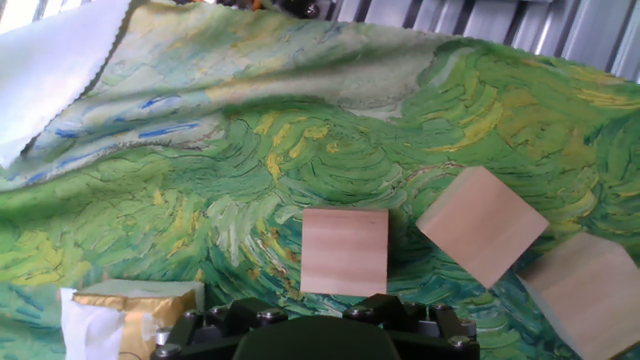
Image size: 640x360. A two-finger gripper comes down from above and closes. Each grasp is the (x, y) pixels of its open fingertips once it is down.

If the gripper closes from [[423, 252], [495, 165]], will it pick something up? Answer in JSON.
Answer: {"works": true}

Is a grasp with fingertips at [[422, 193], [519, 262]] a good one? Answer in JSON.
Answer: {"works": true}

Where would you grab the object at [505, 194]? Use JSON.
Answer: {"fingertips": [[414, 237], [538, 208]]}

